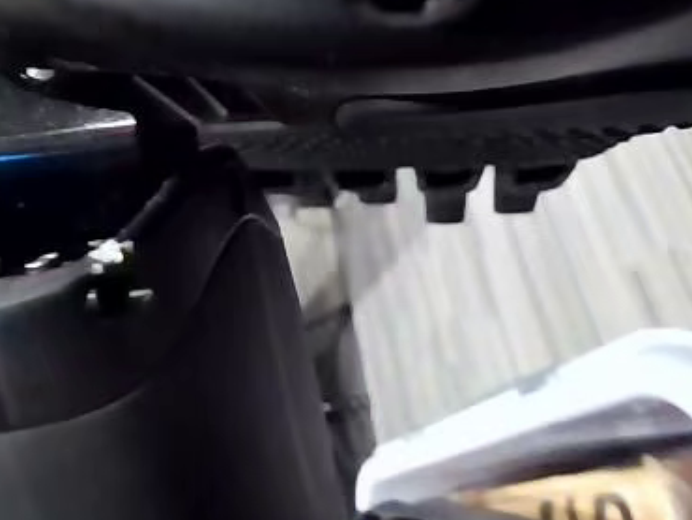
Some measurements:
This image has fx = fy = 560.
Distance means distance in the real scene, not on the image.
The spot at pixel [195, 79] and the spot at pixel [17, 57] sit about 18mm from each other.
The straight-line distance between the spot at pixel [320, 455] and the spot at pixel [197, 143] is 46mm.
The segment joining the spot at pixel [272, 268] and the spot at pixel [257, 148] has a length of 17mm.
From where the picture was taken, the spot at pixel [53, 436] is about 50mm away.
